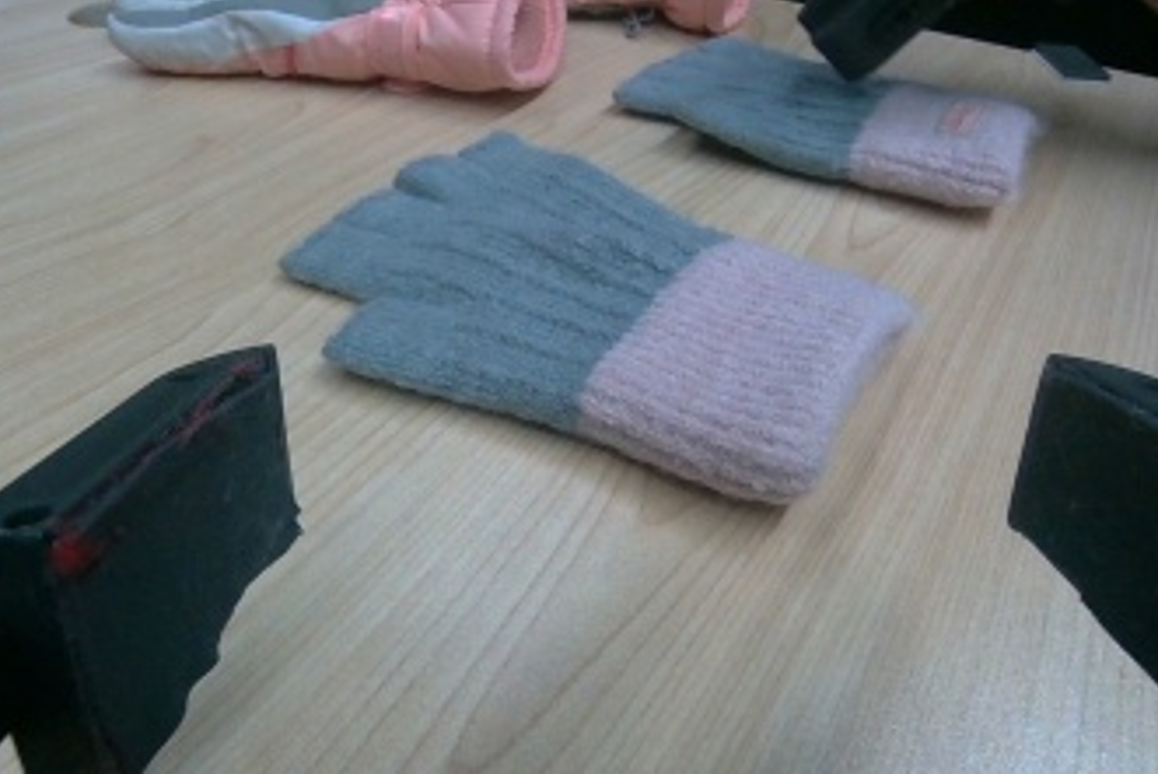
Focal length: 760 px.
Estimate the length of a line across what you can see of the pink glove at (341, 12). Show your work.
Physical span ≈ 19.6 cm
Edges: (113, 12), (565, 12)
Apparent span = 565 - 113 = 452 px
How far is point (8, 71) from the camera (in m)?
0.33
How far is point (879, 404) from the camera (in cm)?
18.5
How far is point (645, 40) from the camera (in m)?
0.38
